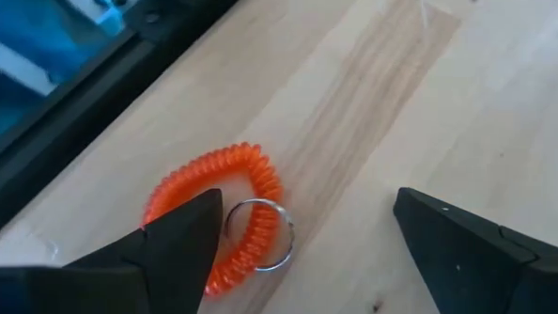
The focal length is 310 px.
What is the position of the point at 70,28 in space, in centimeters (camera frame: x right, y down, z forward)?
(-8.4, -5.2, 12.2)

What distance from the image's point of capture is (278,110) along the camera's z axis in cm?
10.9

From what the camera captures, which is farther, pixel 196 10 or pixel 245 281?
pixel 196 10

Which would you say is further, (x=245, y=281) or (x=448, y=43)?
(x=448, y=43)

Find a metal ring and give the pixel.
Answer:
[290,225]

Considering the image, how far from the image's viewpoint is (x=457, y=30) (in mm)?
117

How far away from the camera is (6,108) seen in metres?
0.113

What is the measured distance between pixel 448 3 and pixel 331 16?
4.9 cm

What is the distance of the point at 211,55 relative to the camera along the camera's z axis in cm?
11.7

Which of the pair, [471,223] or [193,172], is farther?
[193,172]

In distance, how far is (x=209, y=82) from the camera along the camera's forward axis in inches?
4.48

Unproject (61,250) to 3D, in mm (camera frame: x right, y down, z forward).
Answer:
(-69, 30, 99)

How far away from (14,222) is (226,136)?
7.5 centimetres

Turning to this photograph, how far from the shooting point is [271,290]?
0.092 metres

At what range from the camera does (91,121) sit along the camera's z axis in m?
0.112

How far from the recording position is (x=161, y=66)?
0.119m

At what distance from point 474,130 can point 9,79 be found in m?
0.172

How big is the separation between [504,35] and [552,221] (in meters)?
0.071
